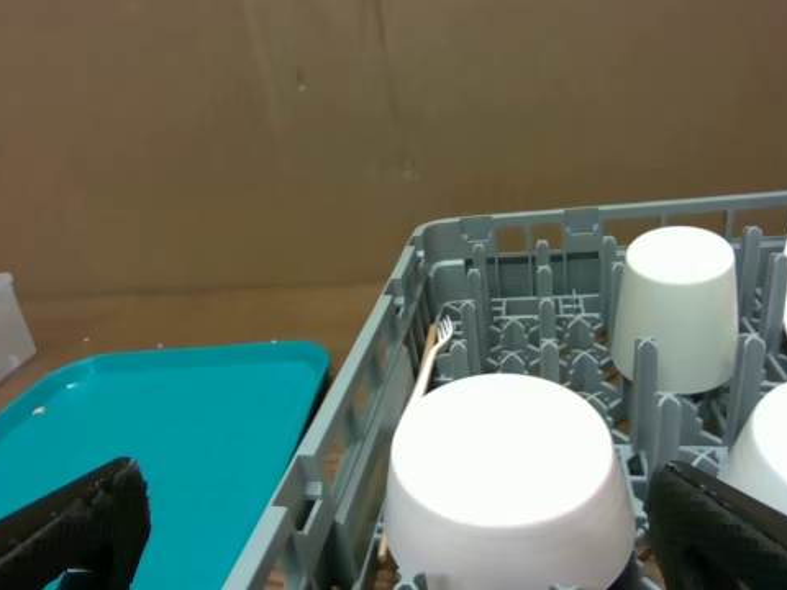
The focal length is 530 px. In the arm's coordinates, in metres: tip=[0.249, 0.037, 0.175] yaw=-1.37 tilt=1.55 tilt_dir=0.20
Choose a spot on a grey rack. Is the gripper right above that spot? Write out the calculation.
Grey rack: at (527, 300)
Going straight down, the gripper lands: below the picture
Error right in the picture ~ 0.097 m
Error up in the picture ~ 0.380 m
Picture right, in the arm's axes = (cos(yaw), sin(yaw)) = (cos(-1.37), sin(-1.37)) = (0.199, -0.980)
Picture up, in the arm's axes = (-sin(yaw), cos(yaw)) = (0.980, 0.199)
Move = error right * picture right + error up * picture up = 0.097 * (0.199, -0.980) + 0.380 * (0.980, 0.199) = (0.392, -0.019) m
Goal = tip + move = (0.249, 0.037) + (0.392, -0.019) = (0.641, 0.018) m
Distance to move = sqrt(0.392**2 + (-0.019)**2) = 0.392 m
Lined up (within 0.02 m)? 0.392 >= 0.02, so no
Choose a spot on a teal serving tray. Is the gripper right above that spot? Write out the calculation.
Teal serving tray: at (199, 410)
Going straight down, the gripper lands: below the picture
Error right in the picture ~ -0.206 m
Error up in the picture ~ 0.303 m
Picture right, in the arm's axes = (cos(yaw), sin(yaw)) = (cos(-1.37), sin(-1.37)) = (0.199, -0.980)
Picture up, in the arm's axes = (-sin(yaw), cos(yaw)) = (0.980, 0.199)
Move = error right * picture right + error up * picture up = -0.206 * (0.199, -0.980) + 0.303 * (0.980, 0.199) = (0.256, 0.262) m
Goal = tip + move = (0.249, 0.037) + (0.256, 0.262) = (0.505, 0.299) m
Distance to move = sqrt(0.256**2 + 0.262**2) = 0.366 m
Lined up (within 0.02 m)? 0.366 >= 0.02, so no
